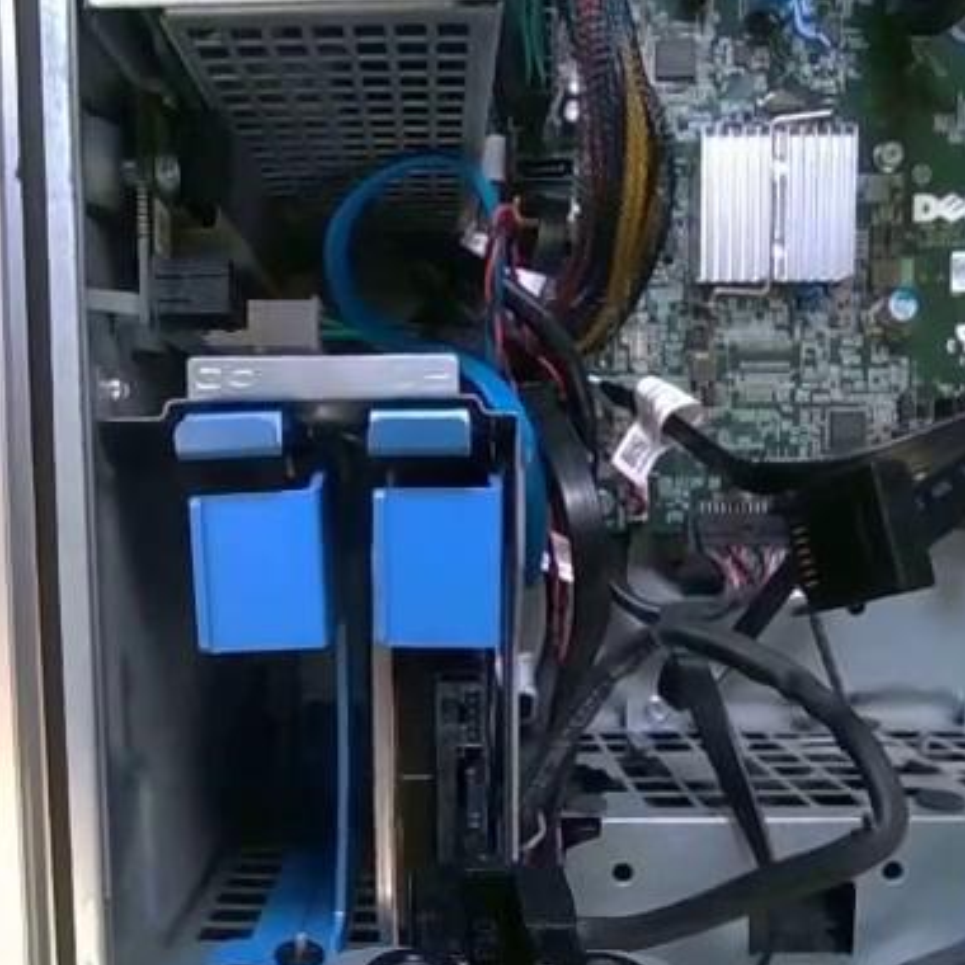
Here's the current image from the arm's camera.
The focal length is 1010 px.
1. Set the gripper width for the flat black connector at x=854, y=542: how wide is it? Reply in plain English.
A grasp on the flat black connector at x=854, y=542 requires a jaw opening of about 1.4 centimeters.
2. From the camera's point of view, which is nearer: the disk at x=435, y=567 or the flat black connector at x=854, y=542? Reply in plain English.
Of the flat black connector at x=854, y=542 and the disk at x=435, y=567, the one nearer the lens is the flat black connector.
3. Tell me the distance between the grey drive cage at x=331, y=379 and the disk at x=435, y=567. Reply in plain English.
The estimated distance from the disk at x=435, y=567 to the grey drive cage at x=331, y=379 is 3.5 centimeters.
